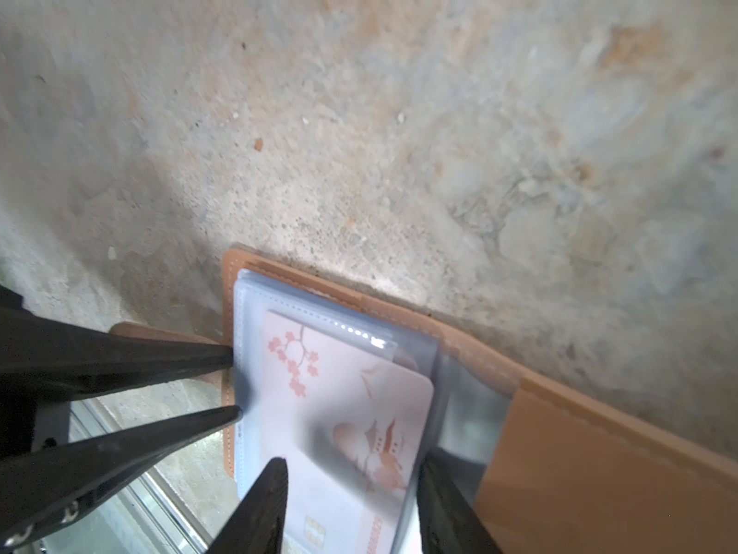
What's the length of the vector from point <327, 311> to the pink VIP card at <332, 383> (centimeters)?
Just about 2.2 centimeters.
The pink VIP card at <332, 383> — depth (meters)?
0.099 meters from the camera.
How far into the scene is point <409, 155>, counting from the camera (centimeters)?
8.0 centimeters, roughly.
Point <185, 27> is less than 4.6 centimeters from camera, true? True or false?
False.
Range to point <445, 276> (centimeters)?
It's about 8.2 centimeters away.
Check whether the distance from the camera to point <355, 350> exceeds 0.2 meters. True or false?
False.
